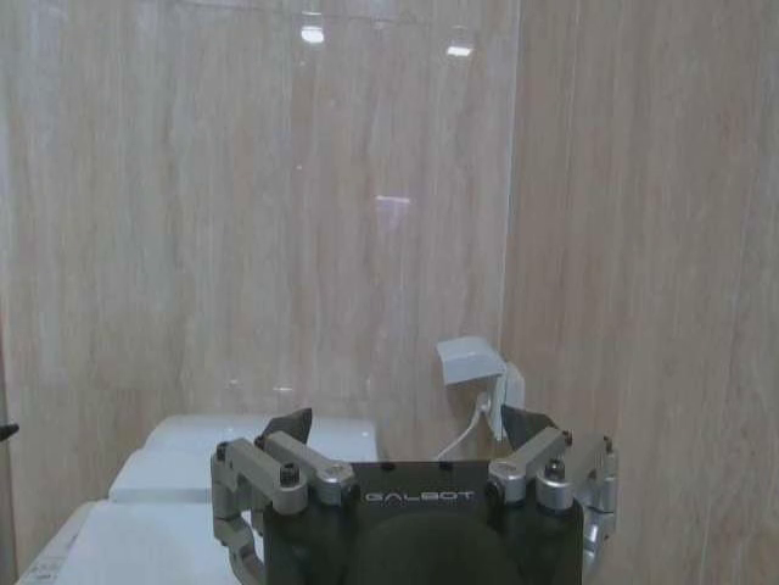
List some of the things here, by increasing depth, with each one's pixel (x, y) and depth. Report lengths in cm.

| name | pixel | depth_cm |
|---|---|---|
| white plastic appliance | [153, 525] | 53.9 |
| white wall socket cover | [465, 358] | 74.5 |

